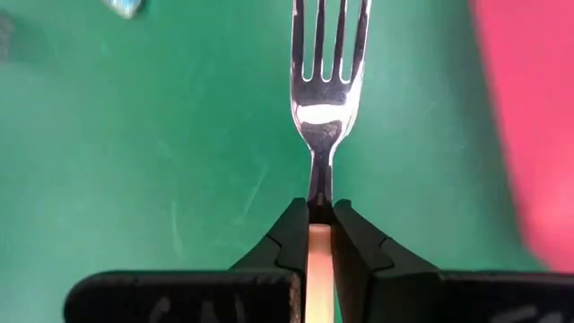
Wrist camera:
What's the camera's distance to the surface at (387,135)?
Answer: About 16.8cm.
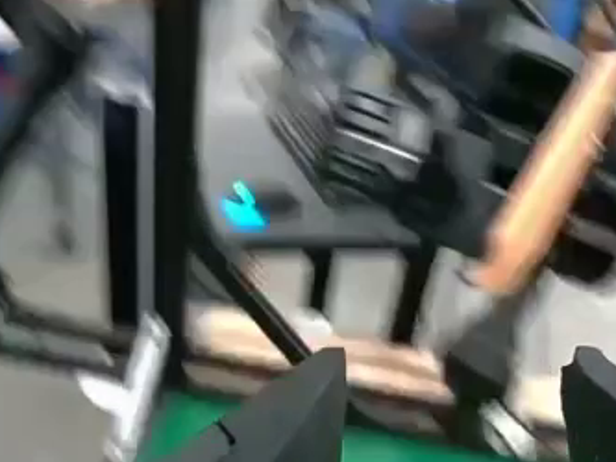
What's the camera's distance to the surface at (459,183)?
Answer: About 30.5cm.
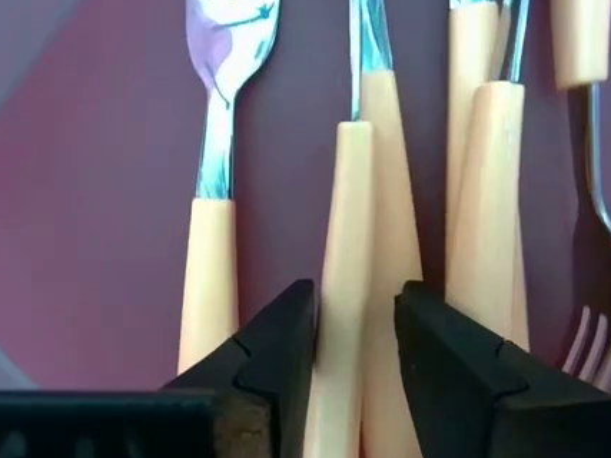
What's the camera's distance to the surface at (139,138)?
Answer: About 12.5cm.
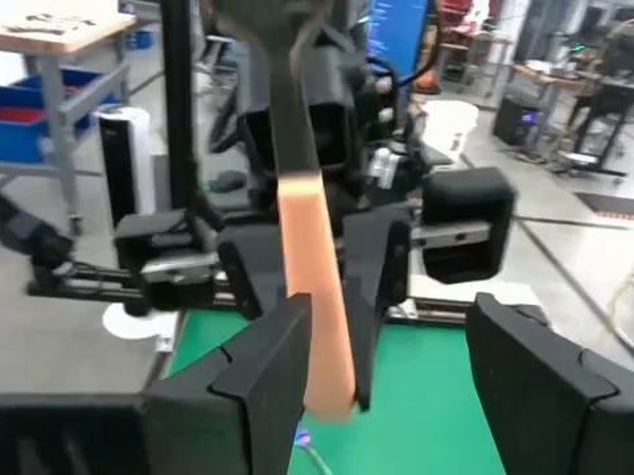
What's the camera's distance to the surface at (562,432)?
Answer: About 6.1cm.
